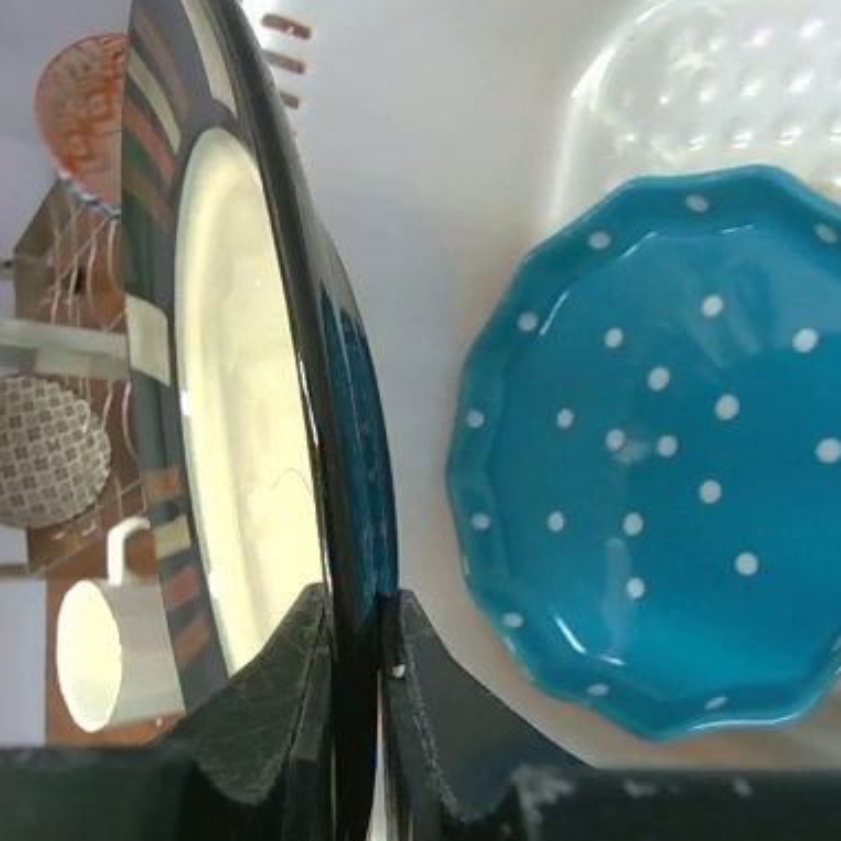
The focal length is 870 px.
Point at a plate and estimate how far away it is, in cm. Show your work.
Position in the image: (711, 429)
Edge pixels: (673, 178), (747, 723)
Span in pixels = √((747 − 673)² + (723 − 178)²) = 550 px
Physical span ≈ 18.5 cm
Depth = focal length × physical span / span in pixels = 870 × 18.5 / 550 = 29.3 cm
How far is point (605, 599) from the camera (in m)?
0.329
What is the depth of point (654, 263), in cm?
31.7
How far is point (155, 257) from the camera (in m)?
0.249
